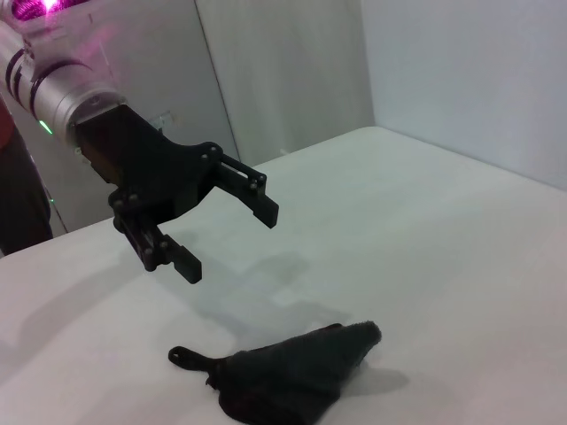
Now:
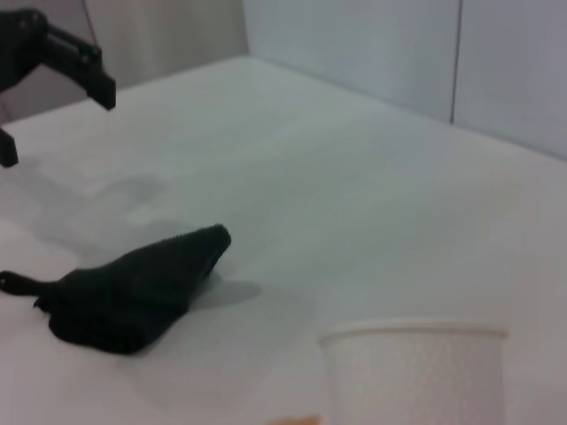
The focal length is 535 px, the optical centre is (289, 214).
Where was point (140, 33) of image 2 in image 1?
[265, 95]
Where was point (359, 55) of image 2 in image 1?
[490, 129]
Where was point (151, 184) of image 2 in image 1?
[294, 262]
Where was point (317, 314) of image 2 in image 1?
[467, 412]
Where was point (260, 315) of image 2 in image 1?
[410, 408]
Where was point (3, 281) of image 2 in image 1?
[177, 355]
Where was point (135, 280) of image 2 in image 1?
[293, 367]
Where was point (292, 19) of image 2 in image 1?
[420, 94]
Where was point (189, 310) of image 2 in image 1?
[341, 396]
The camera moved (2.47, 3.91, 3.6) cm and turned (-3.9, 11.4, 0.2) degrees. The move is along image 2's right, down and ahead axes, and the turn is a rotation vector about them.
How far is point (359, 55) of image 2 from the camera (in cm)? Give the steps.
Match in image 1: (490, 129)
Lens distortion: small
With the camera's turn undone = (490, 129) rotated by (3.9, -11.4, -0.2) degrees = (377, 96)
Shift in y = 96 - 55 = 41 px
Pixels from centre = 96 - 214 = -118 px
Depth = (focal length * move down - pixels from centre * move ahead) / shift = (535 * 3.91 - (-118) * 3.6) / 41 = (2091.85 - (-424.8)) / 41 = 2516.65 / 41 = 61.4 cm
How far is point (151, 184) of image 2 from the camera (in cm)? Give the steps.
Match in image 1: (294, 262)
Lens distortion: small
With the camera's turn undone = (294, 262) rotated by (3.9, -11.4, -0.2) degrees = (187, 226)
Shift in y = 226 - 184 = 42 px
Pixels from centre = 226 - 214 = 12 px
Depth = (focal length * move down - pixels from centre * move ahead) / shift = (535 * 3.91 - 12 * 3.6) / 42 = (2091.85 - 43.2) / 42 = 2048.65 / 42 = 48.8 cm
